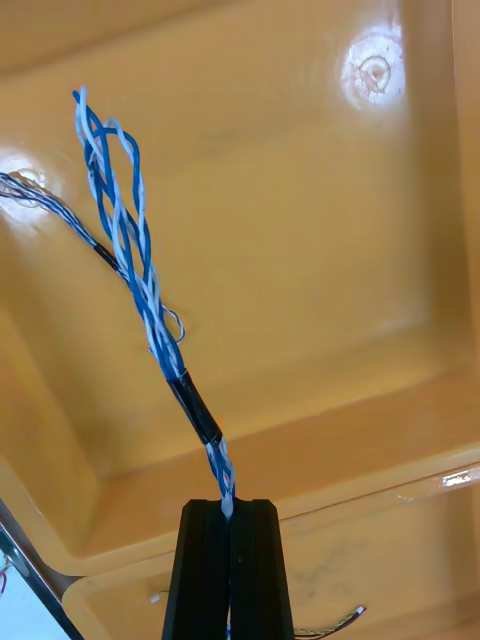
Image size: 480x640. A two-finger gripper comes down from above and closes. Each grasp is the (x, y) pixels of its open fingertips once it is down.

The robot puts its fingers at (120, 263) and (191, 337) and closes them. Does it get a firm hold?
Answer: Yes

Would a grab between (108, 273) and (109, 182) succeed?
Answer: No

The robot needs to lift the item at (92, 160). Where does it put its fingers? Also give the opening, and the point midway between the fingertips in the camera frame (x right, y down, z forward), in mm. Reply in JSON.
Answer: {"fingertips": [[99, 306], [199, 318]], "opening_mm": 63, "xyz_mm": [-51, -4, 248]}

